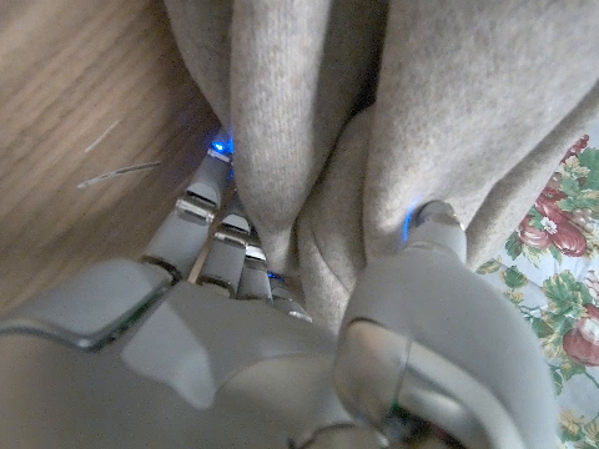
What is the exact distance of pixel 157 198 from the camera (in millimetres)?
161

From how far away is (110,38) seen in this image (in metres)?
0.103

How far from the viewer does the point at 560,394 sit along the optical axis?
0.432 metres

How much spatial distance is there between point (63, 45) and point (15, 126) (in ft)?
0.104

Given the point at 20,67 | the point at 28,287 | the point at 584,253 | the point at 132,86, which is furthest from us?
the point at 584,253

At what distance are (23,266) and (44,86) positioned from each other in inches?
3.20

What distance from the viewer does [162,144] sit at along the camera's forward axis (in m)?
0.143

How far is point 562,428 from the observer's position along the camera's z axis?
430 mm

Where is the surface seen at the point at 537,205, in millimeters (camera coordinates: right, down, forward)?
(445, -33, 518)

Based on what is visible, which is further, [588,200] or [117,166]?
[588,200]

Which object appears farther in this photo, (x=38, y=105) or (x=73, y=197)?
(x=73, y=197)

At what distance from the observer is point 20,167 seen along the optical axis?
0.351 ft

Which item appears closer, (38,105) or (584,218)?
(38,105)

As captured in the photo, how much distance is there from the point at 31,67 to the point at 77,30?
19 mm

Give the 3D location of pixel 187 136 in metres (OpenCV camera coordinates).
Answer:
(-0.060, -0.044, 0.151)

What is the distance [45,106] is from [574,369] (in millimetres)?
661

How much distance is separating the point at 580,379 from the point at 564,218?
0.254 meters

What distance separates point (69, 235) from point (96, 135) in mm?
52

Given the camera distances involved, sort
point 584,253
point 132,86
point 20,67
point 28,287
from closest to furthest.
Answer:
point 20,67 < point 132,86 < point 28,287 < point 584,253

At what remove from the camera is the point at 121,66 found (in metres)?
0.111

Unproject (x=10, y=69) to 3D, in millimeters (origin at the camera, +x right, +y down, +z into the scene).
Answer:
(-92, -46, 90)

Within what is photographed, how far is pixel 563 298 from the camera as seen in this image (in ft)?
1.452

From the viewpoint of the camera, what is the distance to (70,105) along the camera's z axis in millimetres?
107
